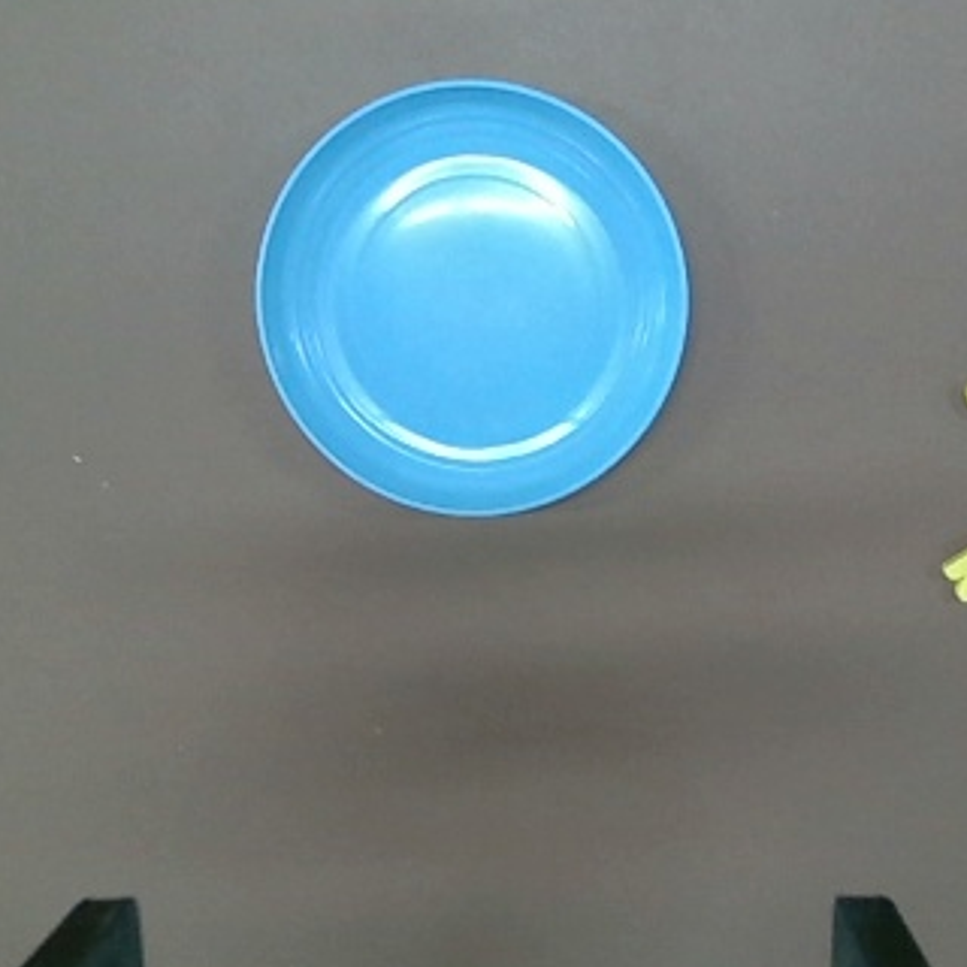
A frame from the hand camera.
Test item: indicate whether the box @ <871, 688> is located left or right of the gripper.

The camera can't see the box from here.

Where in the image do you see the blue plate, and how far from the camera (in mm)?

<478, 300>, 554 mm

